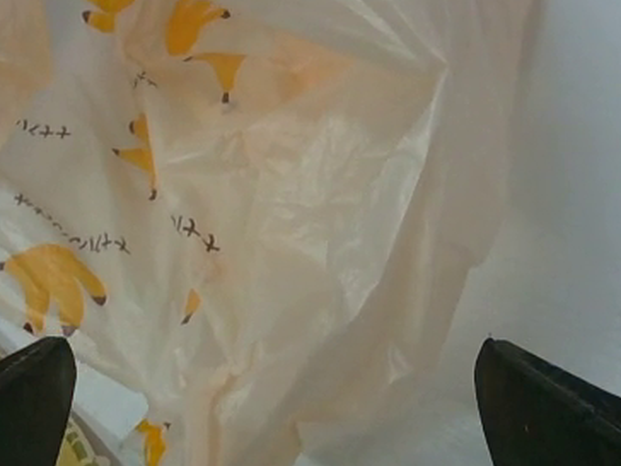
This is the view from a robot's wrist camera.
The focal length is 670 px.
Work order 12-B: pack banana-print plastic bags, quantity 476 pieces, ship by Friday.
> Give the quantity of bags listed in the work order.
476 pieces
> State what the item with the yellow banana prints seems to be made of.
It seems to be made of thin, translucent plastic.
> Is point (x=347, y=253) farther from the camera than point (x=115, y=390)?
No
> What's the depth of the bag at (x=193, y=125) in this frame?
35.2 cm
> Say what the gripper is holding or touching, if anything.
The gripper doesn't appear to be holding anything; its dark jaws are apart.
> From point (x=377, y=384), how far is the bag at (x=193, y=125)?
22.2 cm
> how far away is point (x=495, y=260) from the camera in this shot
27.3 cm
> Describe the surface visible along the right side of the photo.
A plain, pale grey-white surface
